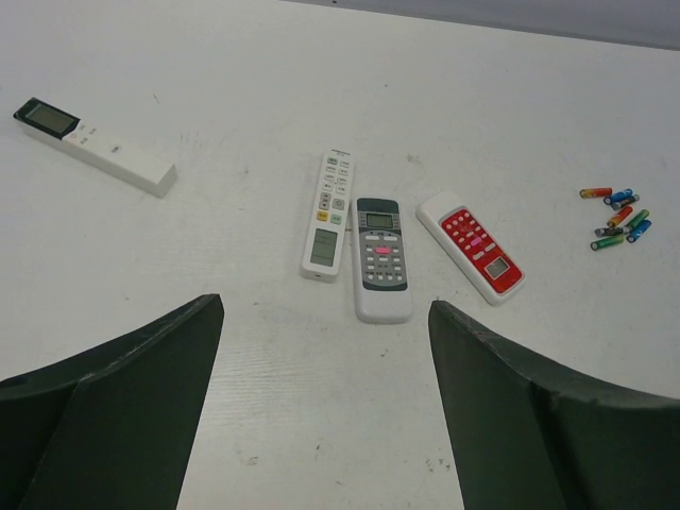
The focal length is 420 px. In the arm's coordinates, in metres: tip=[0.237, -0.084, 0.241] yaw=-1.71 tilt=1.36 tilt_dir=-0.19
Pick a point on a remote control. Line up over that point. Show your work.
Remote control: at (330, 216)
Spot straight below the gripper: (275, 399)
Offset right in the image ≈ 0.039 m
Offset up in the image ≈ 0.173 m
Image right, in the arm's axes = (cos(yaw), sin(yaw)) = (cos(-1.71), sin(-1.71)) = (-0.139, -0.990)
Image up, in the arm's axes = (-sin(yaw), cos(yaw)) = (0.990, -0.139)
Move = offset right × image right + offset up × image up = 0.039 × (-0.139, -0.990) + 0.173 × (0.990, -0.139) = (0.166, -0.063) m
Target = tip + move = (0.237, -0.084) + (0.166, -0.063) = (0.403, -0.147) m
Distance to move = √(0.166² + (-0.063)²) = 0.178 m
Lined up before moving (within 0.02 m)? 0.178 ≥ 0.02, so no
